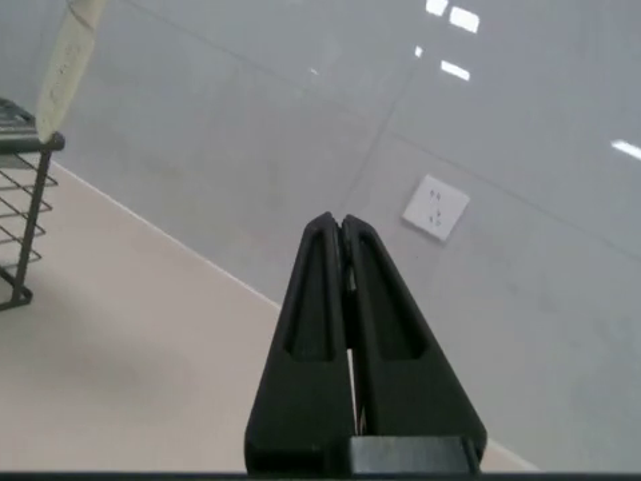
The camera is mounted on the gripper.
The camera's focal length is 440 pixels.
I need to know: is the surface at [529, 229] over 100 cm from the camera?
nope

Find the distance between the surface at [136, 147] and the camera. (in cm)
85.8 cm

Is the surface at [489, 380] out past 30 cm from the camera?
yep

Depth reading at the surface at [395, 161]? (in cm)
68.7 cm

